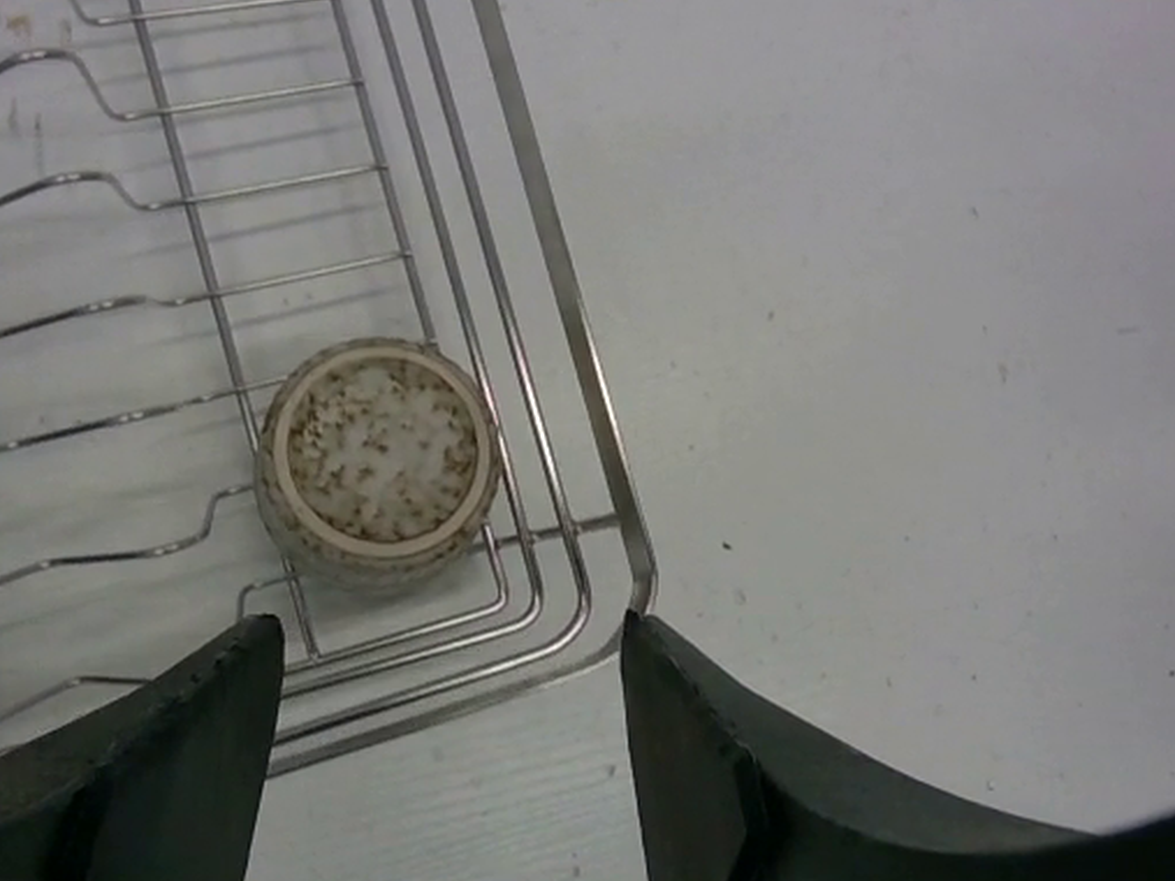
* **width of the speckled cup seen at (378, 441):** 6 cm
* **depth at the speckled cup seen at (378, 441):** 24 cm
